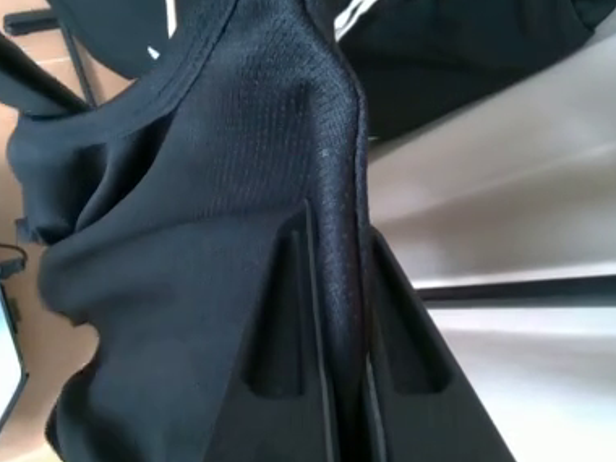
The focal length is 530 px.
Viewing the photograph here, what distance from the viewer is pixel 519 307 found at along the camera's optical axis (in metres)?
0.363

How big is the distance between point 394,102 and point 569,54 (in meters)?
0.178

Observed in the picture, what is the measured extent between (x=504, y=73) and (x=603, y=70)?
0.076 m

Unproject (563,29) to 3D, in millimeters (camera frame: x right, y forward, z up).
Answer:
(192, 405, 151)

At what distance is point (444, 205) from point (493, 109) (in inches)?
7.08

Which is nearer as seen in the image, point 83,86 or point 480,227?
point 480,227

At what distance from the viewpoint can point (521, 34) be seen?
16.52 inches

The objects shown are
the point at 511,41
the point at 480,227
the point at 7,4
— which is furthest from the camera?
the point at 7,4

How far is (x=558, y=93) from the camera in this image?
1.568 ft

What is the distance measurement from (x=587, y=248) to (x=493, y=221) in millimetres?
127

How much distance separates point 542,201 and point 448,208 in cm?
16.0

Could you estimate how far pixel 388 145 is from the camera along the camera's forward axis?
69.0 cm

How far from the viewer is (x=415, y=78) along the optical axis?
516 mm

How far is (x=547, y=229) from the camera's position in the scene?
0.535 metres

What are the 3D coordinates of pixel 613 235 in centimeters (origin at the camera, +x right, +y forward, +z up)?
(27.0, 47.0, -0.5)

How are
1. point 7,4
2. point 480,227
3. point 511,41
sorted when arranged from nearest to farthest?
point 511,41 → point 480,227 → point 7,4

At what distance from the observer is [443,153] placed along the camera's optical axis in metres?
0.628

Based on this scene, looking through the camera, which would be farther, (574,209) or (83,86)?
(83,86)

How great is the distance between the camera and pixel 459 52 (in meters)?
0.458

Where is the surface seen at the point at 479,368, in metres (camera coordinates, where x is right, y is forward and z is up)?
(0.239, 0.731, -0.194)

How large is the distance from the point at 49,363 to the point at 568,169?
91.8cm

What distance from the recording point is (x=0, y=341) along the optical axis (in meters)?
0.809
